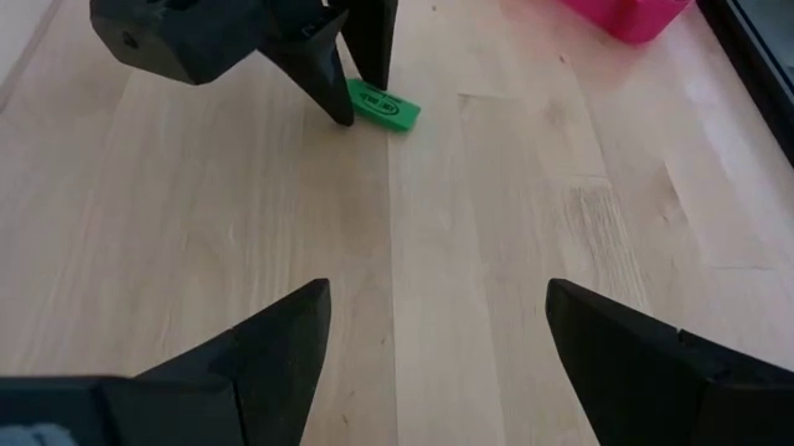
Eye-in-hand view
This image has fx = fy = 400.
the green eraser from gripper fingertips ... 15 cm
